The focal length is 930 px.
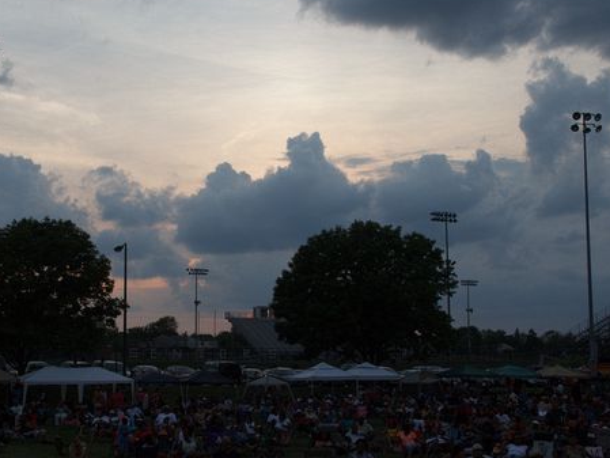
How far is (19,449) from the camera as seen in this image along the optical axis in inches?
1028

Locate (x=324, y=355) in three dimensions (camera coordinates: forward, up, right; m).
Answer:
(79.14, -10.79, 1.62)

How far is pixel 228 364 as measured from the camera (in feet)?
189

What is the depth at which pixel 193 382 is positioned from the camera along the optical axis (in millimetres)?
35293

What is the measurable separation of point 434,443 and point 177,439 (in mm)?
6048

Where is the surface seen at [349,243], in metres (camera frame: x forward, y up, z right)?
(59.93, -0.97, 2.89)

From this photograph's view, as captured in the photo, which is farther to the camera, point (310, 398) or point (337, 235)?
point (337, 235)

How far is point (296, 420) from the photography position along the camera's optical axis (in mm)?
31256

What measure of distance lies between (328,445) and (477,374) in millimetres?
14751

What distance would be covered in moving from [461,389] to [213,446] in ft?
78.8

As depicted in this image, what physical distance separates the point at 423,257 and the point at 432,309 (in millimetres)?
3622

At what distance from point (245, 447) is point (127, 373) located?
36503mm

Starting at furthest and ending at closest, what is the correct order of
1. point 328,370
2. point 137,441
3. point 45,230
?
point 45,230 → point 328,370 → point 137,441

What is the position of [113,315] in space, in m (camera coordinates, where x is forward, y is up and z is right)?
(47.92, -4.50, -9.91)

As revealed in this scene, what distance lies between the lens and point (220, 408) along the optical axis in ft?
107

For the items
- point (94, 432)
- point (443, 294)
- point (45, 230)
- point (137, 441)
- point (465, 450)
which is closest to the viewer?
point (465, 450)

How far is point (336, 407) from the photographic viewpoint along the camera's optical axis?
3626 cm

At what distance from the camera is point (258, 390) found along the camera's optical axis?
1824 inches

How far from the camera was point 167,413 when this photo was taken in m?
26.5

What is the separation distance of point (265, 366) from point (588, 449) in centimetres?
5935

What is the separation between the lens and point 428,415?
28.7 metres

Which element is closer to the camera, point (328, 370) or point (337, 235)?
point (328, 370)
